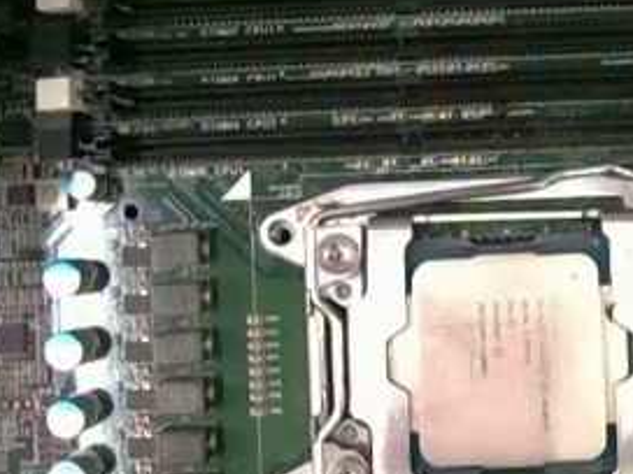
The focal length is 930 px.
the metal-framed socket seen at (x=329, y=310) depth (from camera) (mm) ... 194
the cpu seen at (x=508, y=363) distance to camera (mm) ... 187
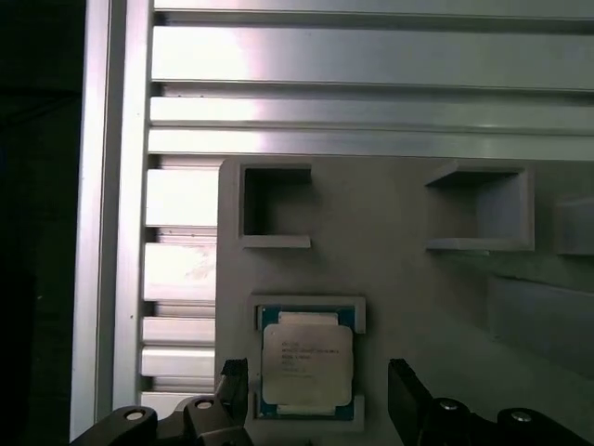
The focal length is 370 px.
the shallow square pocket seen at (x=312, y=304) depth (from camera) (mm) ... 178
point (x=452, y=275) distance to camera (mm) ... 191
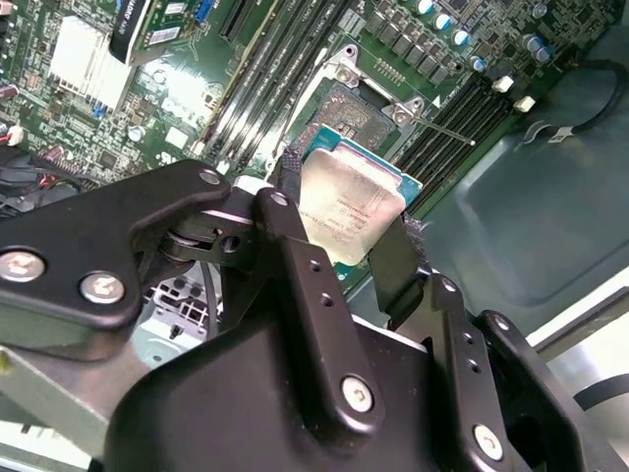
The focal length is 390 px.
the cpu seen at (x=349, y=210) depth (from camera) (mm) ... 149
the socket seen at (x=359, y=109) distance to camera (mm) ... 259
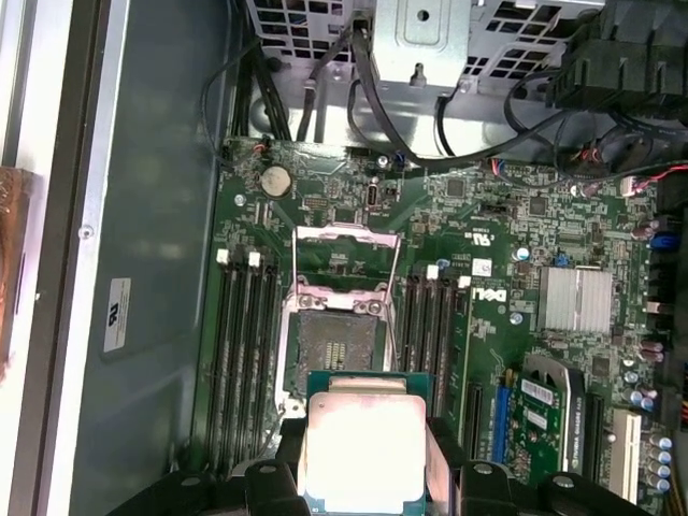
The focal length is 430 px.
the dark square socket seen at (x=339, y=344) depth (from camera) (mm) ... 285
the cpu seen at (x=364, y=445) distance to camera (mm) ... 150
